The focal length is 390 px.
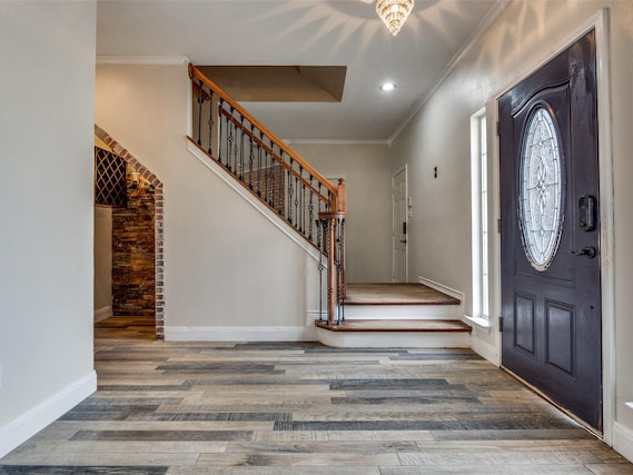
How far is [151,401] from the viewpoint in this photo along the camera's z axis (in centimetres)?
246

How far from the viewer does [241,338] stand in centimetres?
391

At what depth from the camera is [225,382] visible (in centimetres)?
278

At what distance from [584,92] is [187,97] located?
3.42 m

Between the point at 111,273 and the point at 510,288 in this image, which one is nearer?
the point at 510,288

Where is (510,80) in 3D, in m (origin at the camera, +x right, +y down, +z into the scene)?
(1.43, -1.16, 2.84)

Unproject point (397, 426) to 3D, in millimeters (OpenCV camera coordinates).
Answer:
(448, 1042, 2120)

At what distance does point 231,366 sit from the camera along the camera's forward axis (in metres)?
3.13

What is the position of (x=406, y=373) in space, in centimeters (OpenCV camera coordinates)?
(69, 104, 296)

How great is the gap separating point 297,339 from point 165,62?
3.12m

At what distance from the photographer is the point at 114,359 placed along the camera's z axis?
10.9 feet

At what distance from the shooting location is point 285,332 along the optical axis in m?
3.92

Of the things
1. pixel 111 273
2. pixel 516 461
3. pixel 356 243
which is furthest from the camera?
pixel 356 243

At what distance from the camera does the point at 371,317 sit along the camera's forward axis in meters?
3.99

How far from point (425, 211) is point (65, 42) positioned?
4044 mm

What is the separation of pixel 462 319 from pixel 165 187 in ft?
10.7

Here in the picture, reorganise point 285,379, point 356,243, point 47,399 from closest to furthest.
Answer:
point 47,399
point 285,379
point 356,243

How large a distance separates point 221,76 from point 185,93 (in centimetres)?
139

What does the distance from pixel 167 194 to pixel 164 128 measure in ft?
2.20

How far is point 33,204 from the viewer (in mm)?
2091

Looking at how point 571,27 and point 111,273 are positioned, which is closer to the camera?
point 571,27

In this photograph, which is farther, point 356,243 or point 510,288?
point 356,243

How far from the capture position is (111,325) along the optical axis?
460 cm
